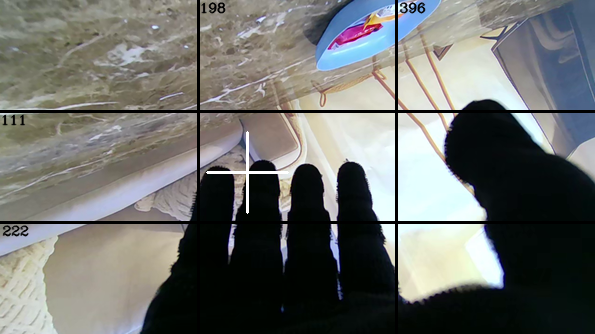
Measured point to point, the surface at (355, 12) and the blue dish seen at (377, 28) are 6.8 cm apart.
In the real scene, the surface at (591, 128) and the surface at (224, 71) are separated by 106.1 cm, point to point.
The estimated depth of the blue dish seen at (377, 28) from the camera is 29.7 cm.
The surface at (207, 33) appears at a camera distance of 19.3 cm.
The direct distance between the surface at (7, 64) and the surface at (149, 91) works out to 10.6 cm.
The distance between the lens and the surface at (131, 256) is 46.7 cm.
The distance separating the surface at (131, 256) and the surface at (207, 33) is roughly 44.9 cm.
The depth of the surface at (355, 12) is 24.3 cm.
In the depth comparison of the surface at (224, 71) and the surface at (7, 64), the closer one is the surface at (7, 64).
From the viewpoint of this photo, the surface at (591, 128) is 74.2 cm away.
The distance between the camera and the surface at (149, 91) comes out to 24.8 cm.
